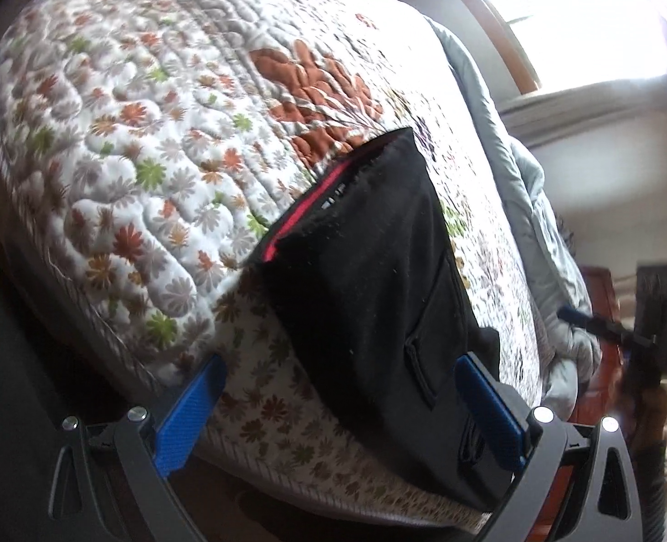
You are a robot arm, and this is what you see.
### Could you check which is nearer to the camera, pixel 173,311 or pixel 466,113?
Pixel 173,311, by the look of it.

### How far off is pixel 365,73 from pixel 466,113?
Straight line: 90.4 centimetres.

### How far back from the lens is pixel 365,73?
Close to 27.0 centimetres.

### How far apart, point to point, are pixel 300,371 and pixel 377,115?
Around 24.3 centimetres, point to point.

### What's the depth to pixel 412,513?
About 20.0 centimetres from the camera.

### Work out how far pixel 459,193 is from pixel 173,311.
About 46.2 centimetres apart.

